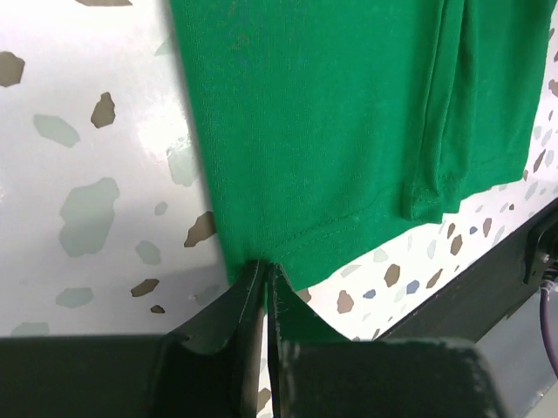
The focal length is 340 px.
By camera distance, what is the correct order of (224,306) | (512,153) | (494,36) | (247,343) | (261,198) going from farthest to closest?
(512,153), (494,36), (261,198), (224,306), (247,343)

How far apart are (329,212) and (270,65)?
7.2 centimetres

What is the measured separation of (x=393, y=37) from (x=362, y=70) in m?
0.022

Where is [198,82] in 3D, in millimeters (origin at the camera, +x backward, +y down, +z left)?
(-109, -42, 28)

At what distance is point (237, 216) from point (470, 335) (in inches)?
12.10

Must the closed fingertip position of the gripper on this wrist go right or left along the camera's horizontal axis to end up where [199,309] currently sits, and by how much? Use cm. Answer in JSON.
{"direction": "left", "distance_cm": 2.8}

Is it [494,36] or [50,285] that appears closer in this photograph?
[50,285]

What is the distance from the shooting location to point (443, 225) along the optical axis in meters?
0.233

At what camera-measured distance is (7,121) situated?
3.46 inches

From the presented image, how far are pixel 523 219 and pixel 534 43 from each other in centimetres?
17.1

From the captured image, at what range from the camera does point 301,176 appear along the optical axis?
0.480 feet

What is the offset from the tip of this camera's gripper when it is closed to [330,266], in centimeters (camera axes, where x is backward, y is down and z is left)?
(-2.7, 0.4, -3.2)

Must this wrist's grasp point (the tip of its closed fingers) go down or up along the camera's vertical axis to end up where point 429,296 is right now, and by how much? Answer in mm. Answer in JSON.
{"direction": "down", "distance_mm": 41}

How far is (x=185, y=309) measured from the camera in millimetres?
141

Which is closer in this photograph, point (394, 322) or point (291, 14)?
point (291, 14)

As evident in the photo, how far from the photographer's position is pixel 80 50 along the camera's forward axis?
91 mm

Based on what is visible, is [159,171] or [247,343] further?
[159,171]

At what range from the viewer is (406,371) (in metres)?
0.032

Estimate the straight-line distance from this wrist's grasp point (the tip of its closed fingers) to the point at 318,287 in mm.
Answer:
47

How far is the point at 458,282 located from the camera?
27.7 centimetres

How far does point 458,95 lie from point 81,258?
0.191 meters

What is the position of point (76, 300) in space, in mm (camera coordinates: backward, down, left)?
(-115, 30, 71)

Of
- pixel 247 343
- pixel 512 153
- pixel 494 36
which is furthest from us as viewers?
pixel 512 153

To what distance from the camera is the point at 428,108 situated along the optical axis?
17.5 cm

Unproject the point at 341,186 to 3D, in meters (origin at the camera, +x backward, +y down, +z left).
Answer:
(-0.161, -0.012, -0.027)

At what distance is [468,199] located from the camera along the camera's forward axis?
24.0cm

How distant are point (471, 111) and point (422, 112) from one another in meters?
0.034
